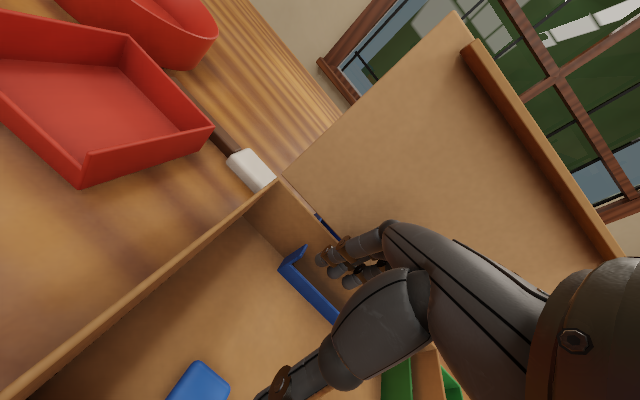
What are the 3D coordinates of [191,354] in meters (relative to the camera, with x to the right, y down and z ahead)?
(-0.073, 0.088, 0.130)

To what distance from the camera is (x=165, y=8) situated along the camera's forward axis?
30.3 centimetres

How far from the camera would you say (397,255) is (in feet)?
0.30

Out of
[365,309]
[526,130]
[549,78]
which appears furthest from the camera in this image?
[549,78]

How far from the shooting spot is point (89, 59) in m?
0.18

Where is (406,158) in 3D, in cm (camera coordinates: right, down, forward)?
(6.1, -2.9, 16.2)

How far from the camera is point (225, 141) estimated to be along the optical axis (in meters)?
0.24

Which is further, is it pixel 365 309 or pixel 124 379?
pixel 124 379

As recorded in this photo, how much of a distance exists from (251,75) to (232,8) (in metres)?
0.28

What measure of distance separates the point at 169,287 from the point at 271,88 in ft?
1.33

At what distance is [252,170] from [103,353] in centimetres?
16.9

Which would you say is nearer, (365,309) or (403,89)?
(365,309)

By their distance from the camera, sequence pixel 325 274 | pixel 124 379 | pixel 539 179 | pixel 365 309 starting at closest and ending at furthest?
pixel 365 309, pixel 124 379, pixel 539 179, pixel 325 274

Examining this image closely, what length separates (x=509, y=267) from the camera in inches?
6.94

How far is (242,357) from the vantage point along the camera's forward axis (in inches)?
5.82

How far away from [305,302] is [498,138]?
194mm

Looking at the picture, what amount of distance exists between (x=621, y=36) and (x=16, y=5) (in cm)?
213.2

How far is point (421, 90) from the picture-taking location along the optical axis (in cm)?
14.5

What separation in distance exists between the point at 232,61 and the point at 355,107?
13.12 inches

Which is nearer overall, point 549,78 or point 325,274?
point 325,274

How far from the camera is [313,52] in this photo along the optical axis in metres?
1.62

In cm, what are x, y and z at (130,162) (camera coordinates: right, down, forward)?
(-12.6, -2.5, 15.2)

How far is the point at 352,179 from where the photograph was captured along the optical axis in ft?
0.58
